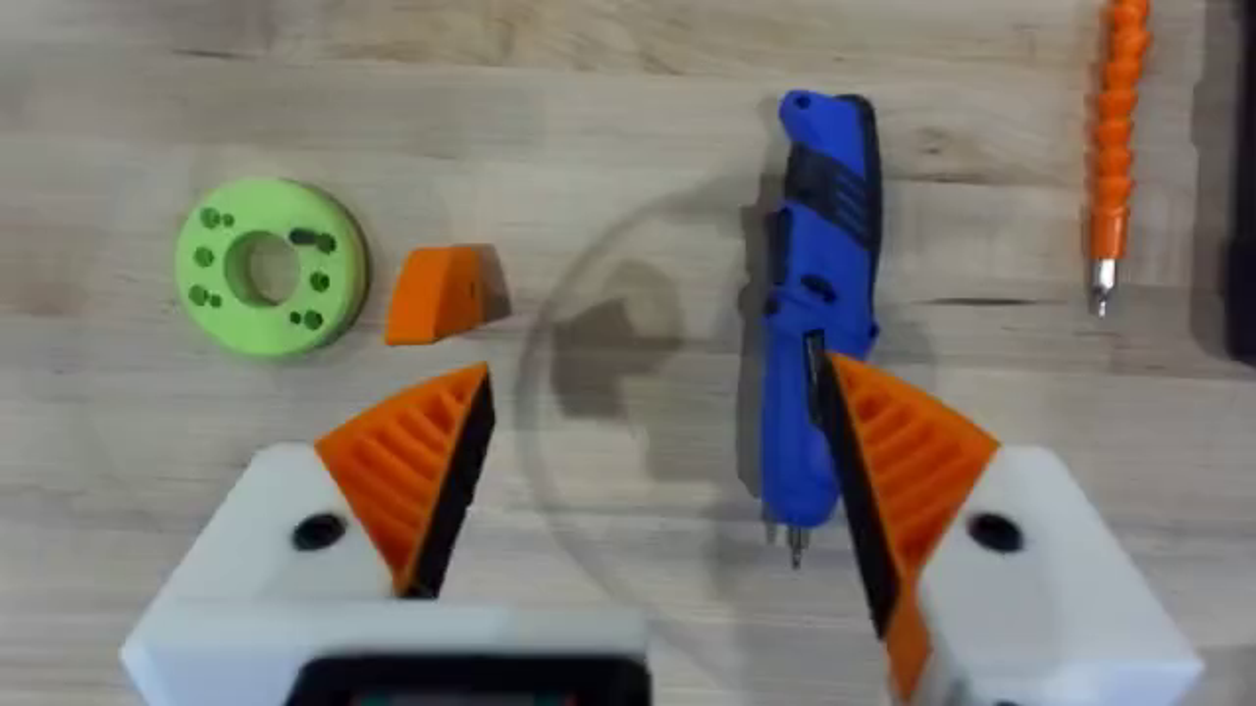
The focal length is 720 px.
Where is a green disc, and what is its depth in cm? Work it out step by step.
Pixel: (260, 208)
Edge pixels: (177, 267), (366, 267)
Apparent size = 366 − 177 = 189 px
Actual size ≈ 9.1 cm
Distance from the camera = focal length × actual size / apparent size = 720 × 9.1 / 189 = 34.7 cm
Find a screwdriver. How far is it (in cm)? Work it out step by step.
Pixel: (827, 218)
Edge pixels: (809, 533), (829, 96)
Apparent size = √((829 − 809)² + (533 − 96)²) = 437 px
Actual size ≈ 20.4 cm
Distance from the camera = focal length × actual size / apparent size = 720 × 20.4 / 437 = 33.6 cm
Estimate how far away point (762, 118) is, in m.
0.36
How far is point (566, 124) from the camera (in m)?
0.36
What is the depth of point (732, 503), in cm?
38.1
